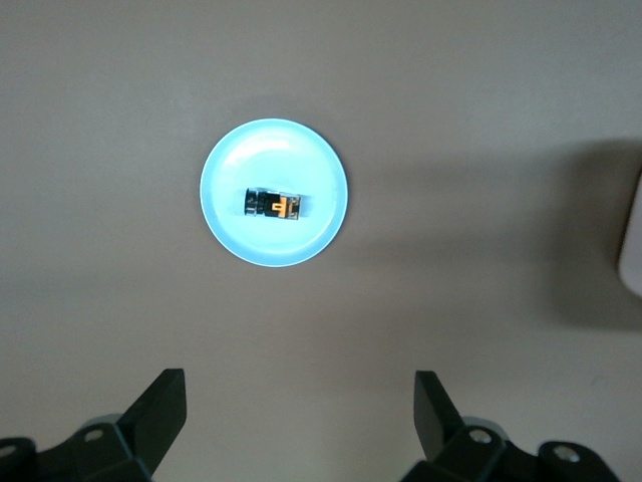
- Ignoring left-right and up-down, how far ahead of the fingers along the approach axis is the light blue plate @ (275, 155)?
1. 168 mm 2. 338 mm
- 2
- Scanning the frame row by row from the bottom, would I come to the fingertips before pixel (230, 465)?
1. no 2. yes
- 1
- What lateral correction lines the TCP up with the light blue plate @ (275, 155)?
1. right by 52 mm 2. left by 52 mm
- 2
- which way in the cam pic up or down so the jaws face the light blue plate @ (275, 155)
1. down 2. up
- 2
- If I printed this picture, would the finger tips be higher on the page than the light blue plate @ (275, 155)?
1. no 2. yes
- 1
